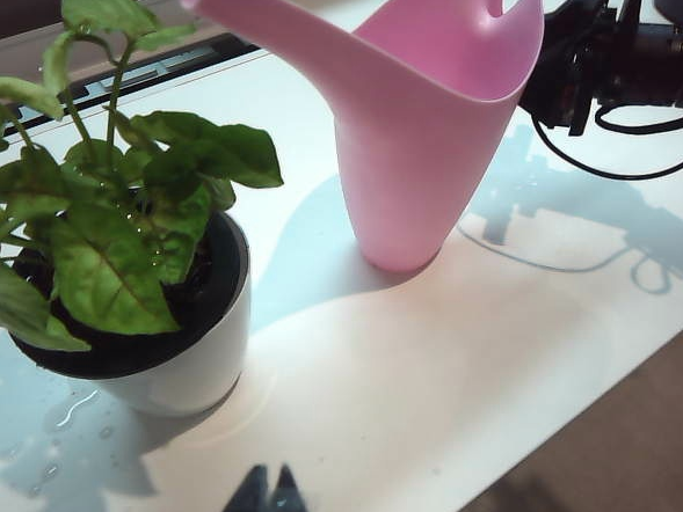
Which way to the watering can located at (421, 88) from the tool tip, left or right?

Right.

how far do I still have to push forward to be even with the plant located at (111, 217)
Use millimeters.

134 millimeters.

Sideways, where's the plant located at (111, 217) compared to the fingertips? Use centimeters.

7.8 centimeters to the left.

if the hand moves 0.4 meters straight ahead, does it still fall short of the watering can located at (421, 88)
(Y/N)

N.

